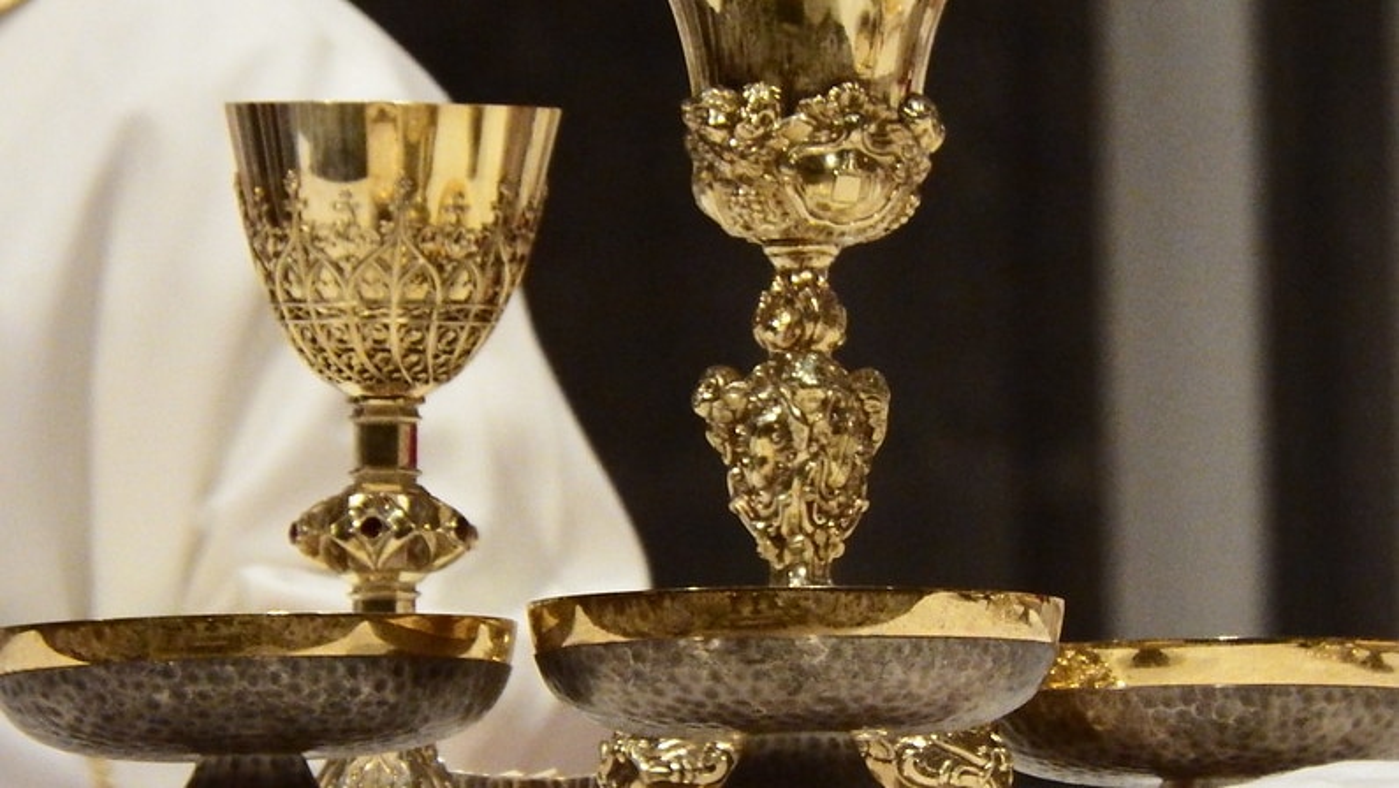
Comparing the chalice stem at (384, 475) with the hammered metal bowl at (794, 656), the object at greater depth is the chalice stem.
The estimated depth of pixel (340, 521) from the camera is 1.65 meters.
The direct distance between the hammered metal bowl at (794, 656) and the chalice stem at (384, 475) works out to 0.26 meters.
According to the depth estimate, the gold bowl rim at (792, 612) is 1.44 meters from the camera.
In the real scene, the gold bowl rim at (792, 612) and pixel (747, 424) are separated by 0.19 meters, point to point.
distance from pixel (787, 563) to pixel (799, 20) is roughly 0.18 meters
